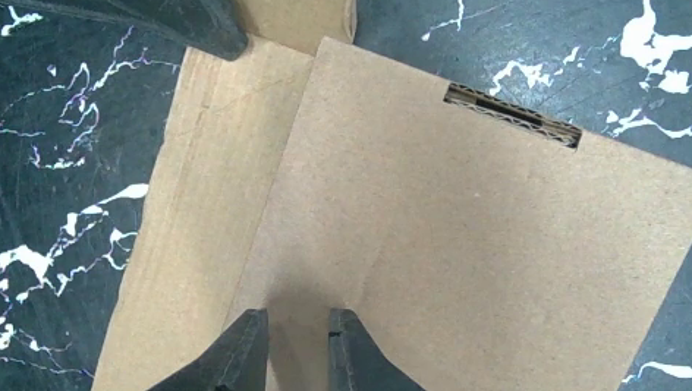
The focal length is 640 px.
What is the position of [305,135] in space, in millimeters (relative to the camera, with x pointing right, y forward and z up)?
(-9, 146, 13)

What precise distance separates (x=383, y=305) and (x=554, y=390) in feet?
0.140

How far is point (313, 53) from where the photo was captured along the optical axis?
0.633 feet

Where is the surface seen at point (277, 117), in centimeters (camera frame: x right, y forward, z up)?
(-2.1, 19.6, 2.3)

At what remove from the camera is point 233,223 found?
0.664 feet

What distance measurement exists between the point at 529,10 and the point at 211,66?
9.5 cm

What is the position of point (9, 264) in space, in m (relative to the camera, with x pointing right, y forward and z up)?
(-0.120, 0.221, -0.025)

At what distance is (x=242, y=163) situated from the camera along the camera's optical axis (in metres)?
0.200

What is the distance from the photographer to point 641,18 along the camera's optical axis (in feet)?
0.593

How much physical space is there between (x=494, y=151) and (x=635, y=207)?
0.031 metres

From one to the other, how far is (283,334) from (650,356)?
4.43 inches

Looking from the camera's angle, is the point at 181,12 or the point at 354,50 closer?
the point at 354,50

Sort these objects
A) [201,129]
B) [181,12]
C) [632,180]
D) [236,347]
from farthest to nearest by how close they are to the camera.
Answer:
1. [201,129]
2. [181,12]
3. [632,180]
4. [236,347]

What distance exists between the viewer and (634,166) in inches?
5.28

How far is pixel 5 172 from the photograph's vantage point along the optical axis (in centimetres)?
21.8

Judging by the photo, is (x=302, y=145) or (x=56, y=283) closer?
(x=302, y=145)

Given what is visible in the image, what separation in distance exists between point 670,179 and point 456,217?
4.4 centimetres

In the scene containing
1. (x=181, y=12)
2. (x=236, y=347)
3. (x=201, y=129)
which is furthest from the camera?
(x=201, y=129)

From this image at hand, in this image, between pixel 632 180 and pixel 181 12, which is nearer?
pixel 632 180

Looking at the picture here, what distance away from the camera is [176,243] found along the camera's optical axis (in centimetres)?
20.8

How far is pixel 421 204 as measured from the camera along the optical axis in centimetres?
14.3

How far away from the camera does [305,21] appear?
0.189m

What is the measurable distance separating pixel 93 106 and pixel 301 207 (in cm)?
10.1
